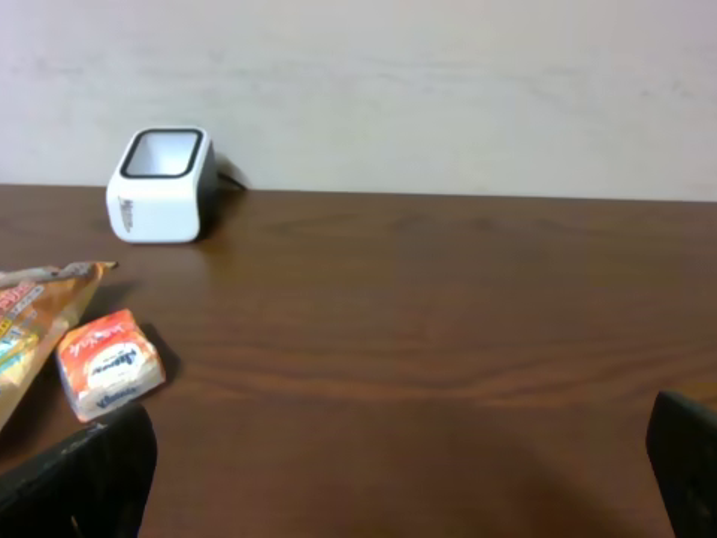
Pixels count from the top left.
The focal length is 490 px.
estimated depth of the spot at 410,395: 0.318 m
camera distance difference the spot at 690,354 vs the spot at 260,446: 0.050 m
direct distance the spot at 690,354–the spot at 133,209: 0.498 m
estimated depth of the spot at 133,209: 0.483 m
camera range to the spot at 27,354: 0.312 m
depth difference (the spot at 441,123 farther than the spot at 656,459): 0.467 m
dist the spot at 441,123 to the spot at 410,395: 0.352 m
